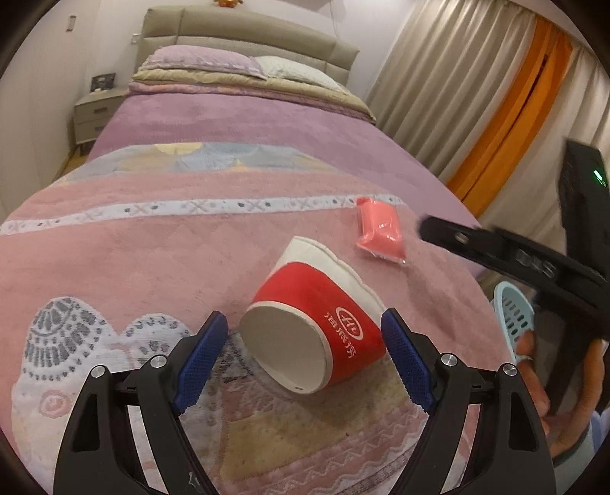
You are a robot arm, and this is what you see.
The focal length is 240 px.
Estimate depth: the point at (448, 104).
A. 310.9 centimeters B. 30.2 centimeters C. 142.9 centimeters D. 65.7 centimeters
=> C.
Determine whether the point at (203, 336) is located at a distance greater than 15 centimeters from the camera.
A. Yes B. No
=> B.
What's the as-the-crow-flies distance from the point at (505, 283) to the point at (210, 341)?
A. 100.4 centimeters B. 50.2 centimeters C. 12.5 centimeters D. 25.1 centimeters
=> B.
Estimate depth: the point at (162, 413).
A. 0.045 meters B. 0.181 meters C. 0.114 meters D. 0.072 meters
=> A.
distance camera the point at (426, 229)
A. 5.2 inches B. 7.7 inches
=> A.
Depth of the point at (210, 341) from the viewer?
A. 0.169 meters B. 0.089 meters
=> B.
